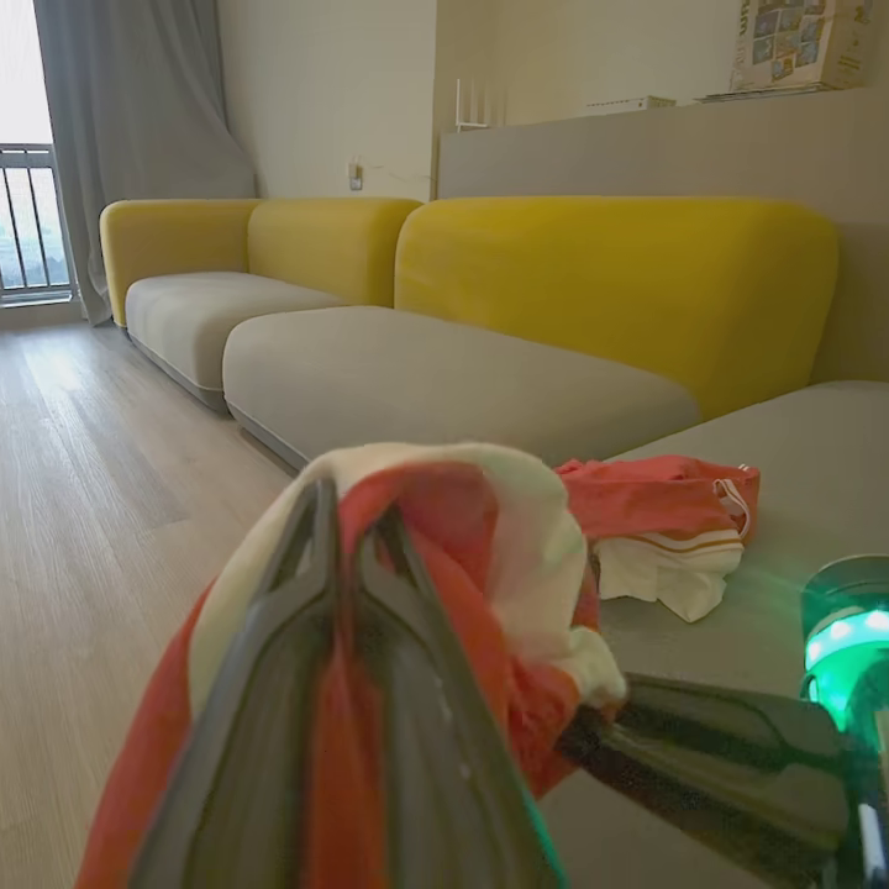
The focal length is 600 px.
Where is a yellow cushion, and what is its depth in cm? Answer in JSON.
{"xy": [674, 285], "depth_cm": 118.2}
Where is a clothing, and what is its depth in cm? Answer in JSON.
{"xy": [663, 508], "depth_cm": 47.5}
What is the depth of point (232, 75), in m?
3.539
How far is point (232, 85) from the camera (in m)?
3.565
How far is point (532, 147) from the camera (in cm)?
180.7
